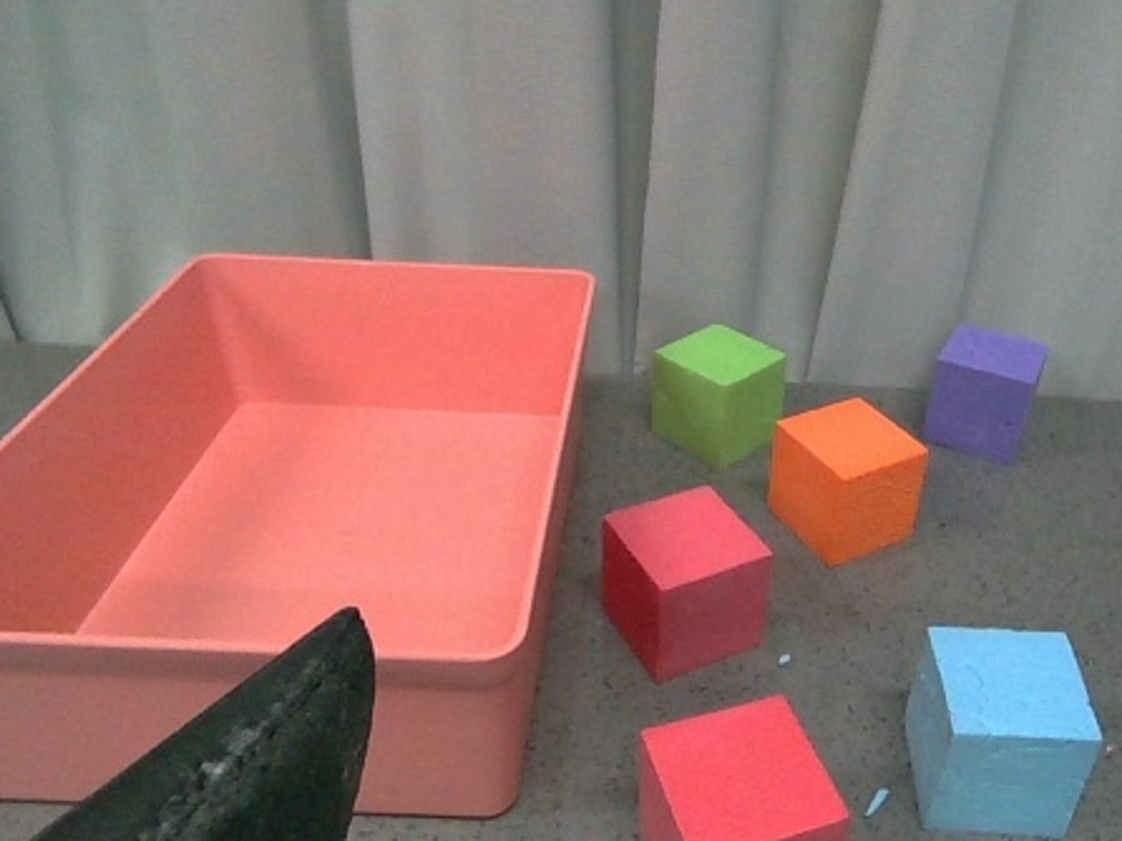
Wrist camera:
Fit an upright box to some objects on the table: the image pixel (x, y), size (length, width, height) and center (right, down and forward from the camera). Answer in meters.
light blue cube: [1005, 736]; [0.063, 0.057, 0.063]; [0.178, 0.134, 0.397] m

